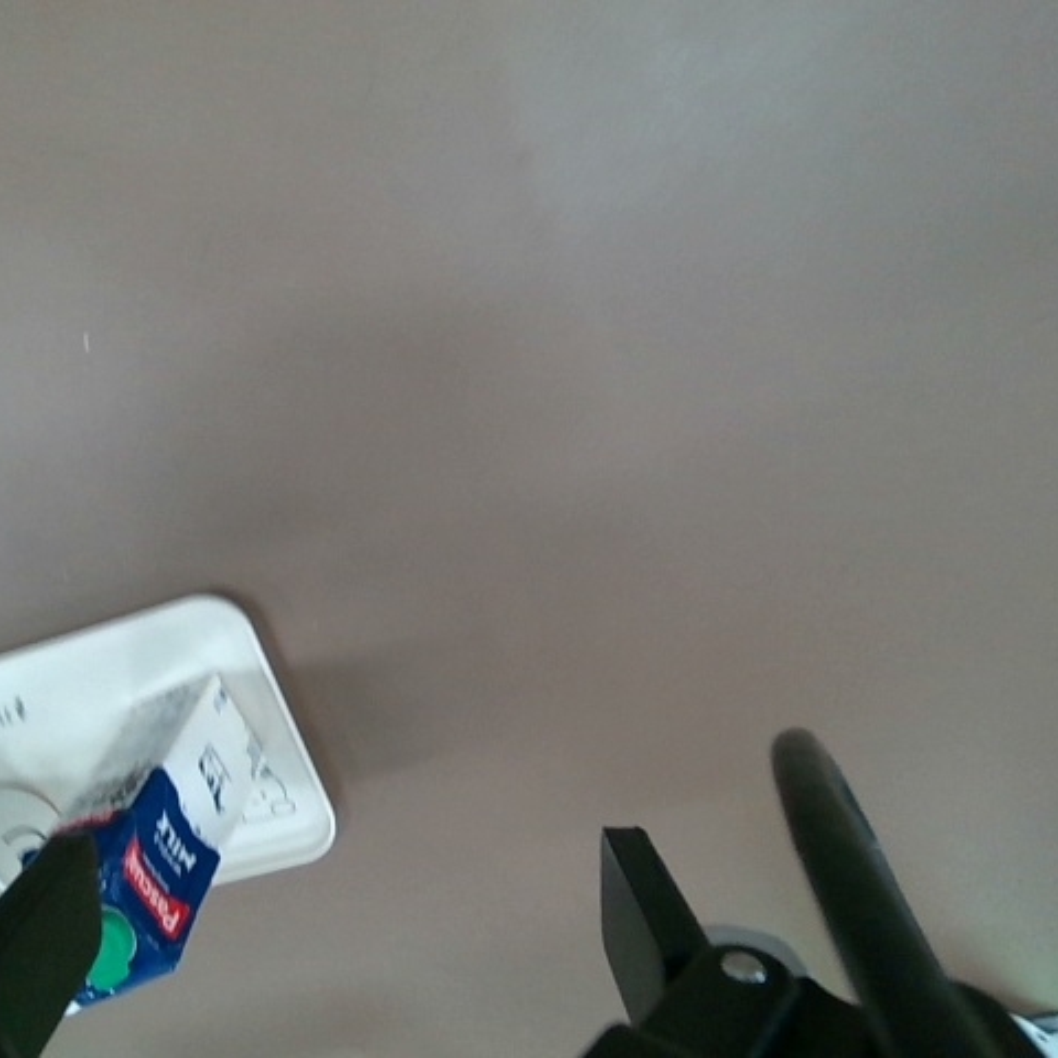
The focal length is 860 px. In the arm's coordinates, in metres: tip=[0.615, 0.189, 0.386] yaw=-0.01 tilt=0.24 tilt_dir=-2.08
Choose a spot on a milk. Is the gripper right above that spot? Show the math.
Milk: pixel (153, 867)
Going straight down, the gripper lands at: (453, 429)
Gap right in the image ≈ -0.151 m
Gap up in the image ≈ -0.207 m
Image right, in the arm's axes = (cos(yaw), sin(yaw)) = (cos(-0.01), sin(-0.01)) = (1.000, -0.010)
Image up, in the arm's axes = (-sin(yaw), cos(yaw)) = (0.010, 1.000)
Move = gap right · image right + gap up · image up = -0.151 · (1.000, -0.010) + (-0.207) · (0.010, 1.000) = (-0.153, -0.205) m
Target = tip + move = (0.615, 0.189) + (-0.153, -0.205) = (0.462, -0.016) m
Length of the move = √((-0.153)² + (-0.205)²) = 0.256 m
Lined up (within 0.02 m)? 0.256 ≥ 0.02, so no
